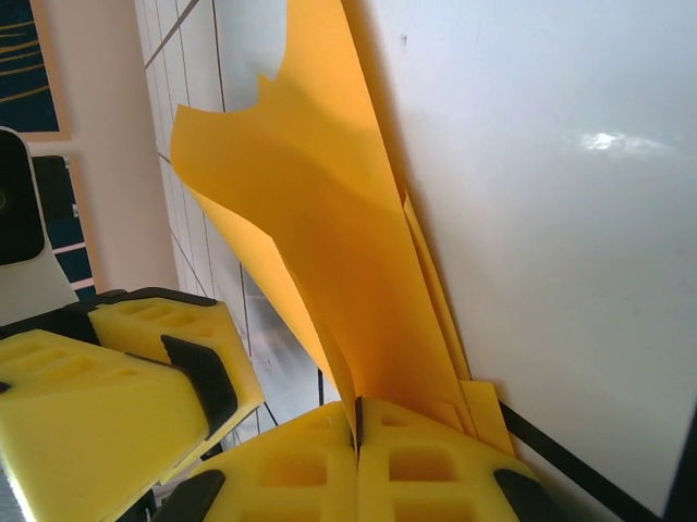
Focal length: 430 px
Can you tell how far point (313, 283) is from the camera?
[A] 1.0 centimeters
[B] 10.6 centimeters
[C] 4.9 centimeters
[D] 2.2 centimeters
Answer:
B
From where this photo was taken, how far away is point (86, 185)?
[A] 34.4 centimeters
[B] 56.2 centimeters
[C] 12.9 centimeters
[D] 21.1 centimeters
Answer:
B
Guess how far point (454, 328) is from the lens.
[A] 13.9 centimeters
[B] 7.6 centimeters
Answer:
B
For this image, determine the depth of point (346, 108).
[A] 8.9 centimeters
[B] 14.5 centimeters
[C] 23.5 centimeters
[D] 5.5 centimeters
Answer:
A
